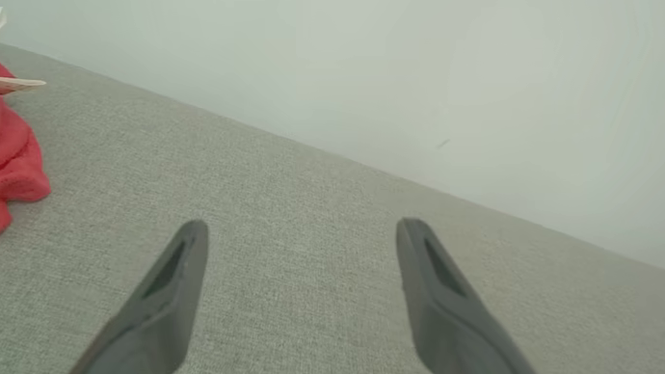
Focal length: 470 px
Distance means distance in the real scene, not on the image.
### Judging from the image, how far is point (x=653, y=86) from point (x=587, y=284)? Reply in plain English.
Straight line: 14.2 inches.

### Point (x=587, y=284) is how far from the camera? Reply in plain English.
It's roughly 17.1 inches from the lens.

### Tell me the distance from the camera to point (x=653, y=86). Reply in plain English.
Maybe 25.4 inches.

